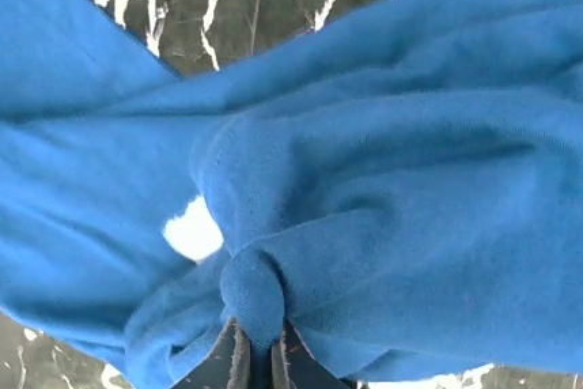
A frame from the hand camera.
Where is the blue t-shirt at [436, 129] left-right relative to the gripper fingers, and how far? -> Right: 5.9 centimeters
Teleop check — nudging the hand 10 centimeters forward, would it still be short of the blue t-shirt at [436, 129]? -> Nope
